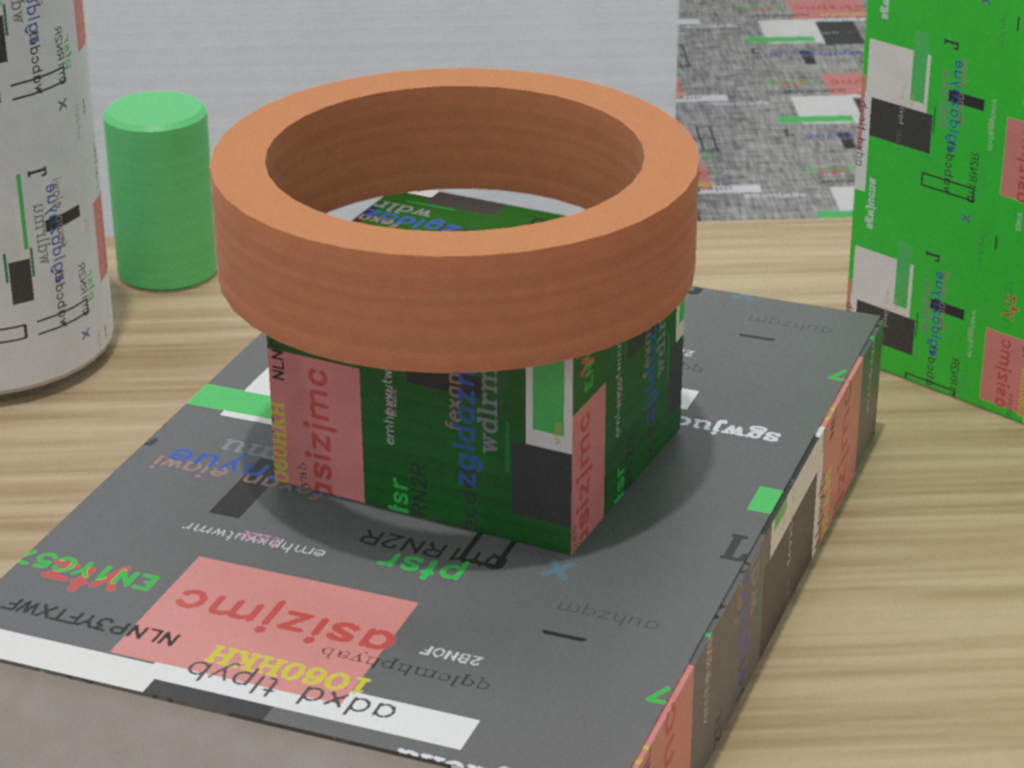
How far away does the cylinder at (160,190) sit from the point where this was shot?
63.6 cm
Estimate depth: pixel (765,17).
301.3 cm
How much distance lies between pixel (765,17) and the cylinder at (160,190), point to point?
245.0 cm
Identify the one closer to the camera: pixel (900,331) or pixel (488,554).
pixel (488,554)
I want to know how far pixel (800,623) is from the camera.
50.5 cm
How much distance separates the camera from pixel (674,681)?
43.1 cm
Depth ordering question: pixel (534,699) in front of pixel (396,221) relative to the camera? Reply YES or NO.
YES
